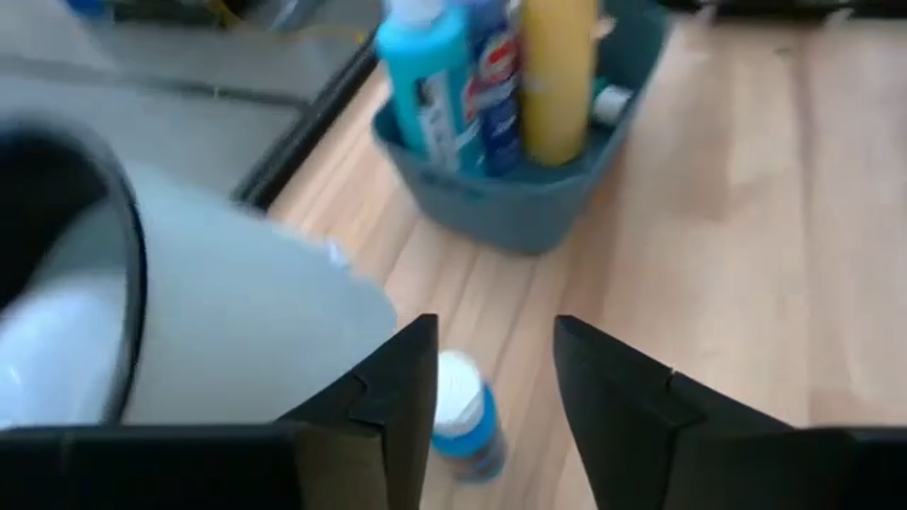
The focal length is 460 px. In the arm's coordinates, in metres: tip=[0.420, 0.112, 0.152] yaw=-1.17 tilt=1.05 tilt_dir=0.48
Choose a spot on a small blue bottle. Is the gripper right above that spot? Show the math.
Small blue bottle: pixel (468, 438)
Where the gripper would land: (523, 494)
Error right in the image ≈ -0.018 m
Error up in the image ≈ 0.006 m
Image right, in the arm's axes = (cos(yaw), sin(yaw)) = (cos(-1.17), sin(-1.17)) = (0.390, -0.921)
Image up, in the arm's axes = (-sin(yaw), cos(yaw)) = (0.921, 0.390)
Move = error right * image right + error up * image up = -0.018 * (0.390, -0.921) + 0.006 * (0.921, 0.390) = (-0.001, 0.019) m
Target = tip + move = (0.420, 0.112) + (-0.001, 0.019) = (0.419, 0.131) m
Distance to move = sqrt((-0.001)^2 + 0.019^2) = 0.019 m
Lined up (within 0.02 m)? 0.019 < 0.02, so yes
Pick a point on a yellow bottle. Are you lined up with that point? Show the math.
Yellow bottle: pixel (561, 37)
Where the gripper would land: (523, 494)
Error right in the image ≈ 0.048 m
Error up in the image ≈ 0.224 m
Image right, in the arm's axes = (cos(yaw), sin(yaw)) = (cos(-1.17), sin(-1.17)) = (0.390, -0.921)
Image up, in the arm's axes = (-sin(yaw), cos(yaw)) = (0.921, 0.390)
Move = error right * image right + error up * image up = 0.048 * (0.390, -0.921) + 0.224 * (0.921, 0.390) = (0.225, 0.043) m
Target = tip + move = (0.420, 0.112) + (0.225, 0.043) = (0.645, 0.155) m
Distance to move = sqrt(0.225^2 + 0.043^2) = 0.229 m
Lined up (within 0.02 m)? 0.229 >= 0.02, so no
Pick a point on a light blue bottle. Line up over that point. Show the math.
Light blue bottle: pixel (423, 34)
Where the gripper would land: (523, 494)
Error right in the image ≈ -0.030 m
Error up in the image ≈ 0.184 m
Image right, in the arm's axes = (cos(yaw), sin(yaw)) = (cos(-1.17), sin(-1.17)) = (0.390, -0.921)
Image up, in the arm's axes = (-sin(yaw), cos(yaw)) = (0.921, 0.390)
Move = error right * image right + error up * image up = -0.030 * (0.390, -0.921) + 0.184 * (0.921, 0.390) = (0.158, 0.099) m
Target = tip + move = (0.420, 0.112) + (0.158, 0.099) = (0.578, 0.211) m
Distance to move = sqrt(0.158^2 + 0.099^2) = 0.186 m
Lined up to begin with (within 0.02 m)? 0.186 >= 0.02, so no
